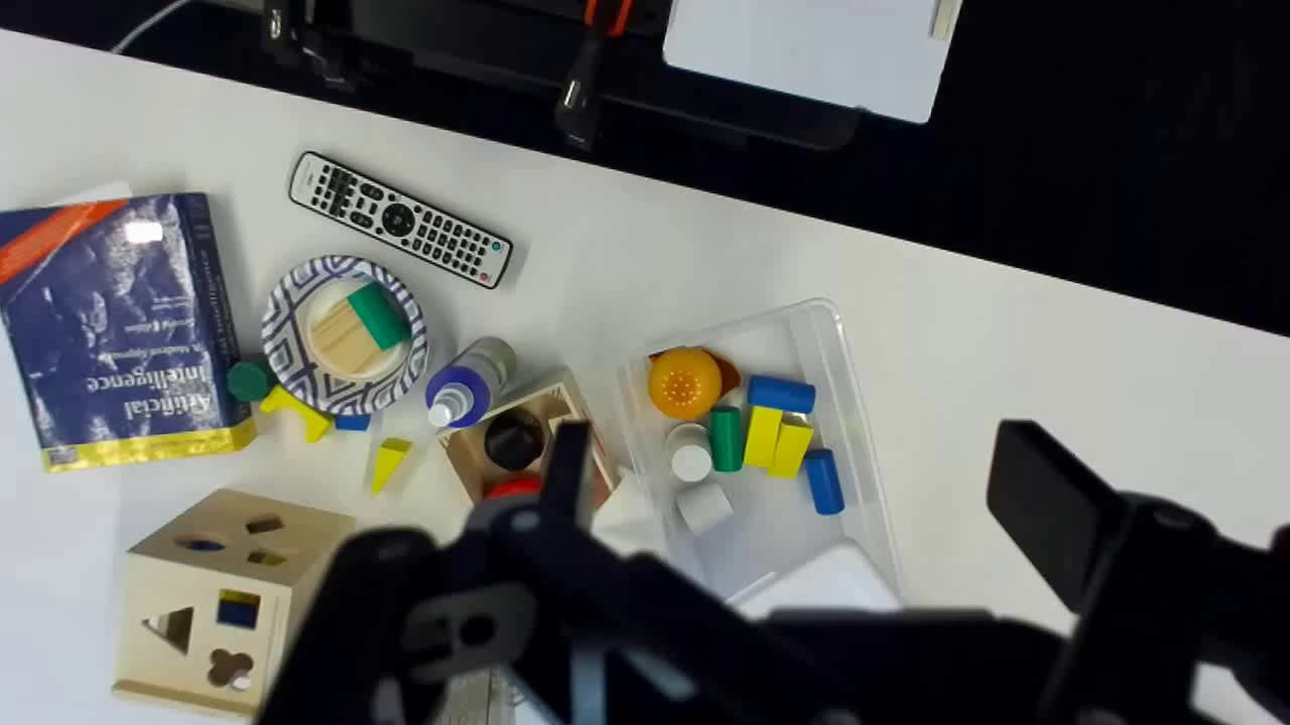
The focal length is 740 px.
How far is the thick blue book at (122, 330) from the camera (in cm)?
67.3
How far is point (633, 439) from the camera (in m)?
0.743
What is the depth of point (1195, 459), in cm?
77.1
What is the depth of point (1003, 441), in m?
0.154
